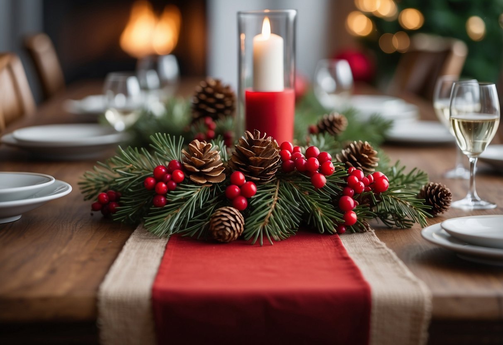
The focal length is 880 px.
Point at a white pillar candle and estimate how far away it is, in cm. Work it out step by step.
Location: (267, 60)
Edge pixels: (266, 16), (268, 91)
Apparent span = √((268 − 266)² + (91 − 16)²) = 75 px
Physical span ≈ 12.1 cm
Depth = focal length × physical span / apparent span = 880 × 12.1 / 75 = 142.0 cm
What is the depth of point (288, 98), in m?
1.445
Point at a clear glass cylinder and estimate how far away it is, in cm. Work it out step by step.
Location: (266, 73)
Edge pixels: (266, 9), (267, 134)
Apparent span = √((267 − 266)² + (134 − 9)²) = 125 px
Physical span ≈ 20.4 cm
Depth = focal length × physical span / apparent span = 880 × 20.4 / 125 = 143.6 cm
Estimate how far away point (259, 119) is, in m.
1.437
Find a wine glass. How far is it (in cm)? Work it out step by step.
Location: (444, 120)
Edge pixels: (442, 75), (459, 178)
Apparent span = √((459 − 442)² + (178 − 75)²) = 104 px
Physical span ≈ 20.7 cm
Depth = focal length × physical span / apparent span = 880 × 20.7 / 104 = 175.2 cm
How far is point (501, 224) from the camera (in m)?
1.250
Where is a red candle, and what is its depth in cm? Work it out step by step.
Location: (271, 113)
Edge pixels: (245, 94), (292, 129)
Apparent span = √((292 − 245)² + (129 − 94)²) = 59 px
Physical span ≈ 9.6 cm
Depth = focal length × physical span / apparent span = 880 × 9.6 / 59 = 143.2 cm
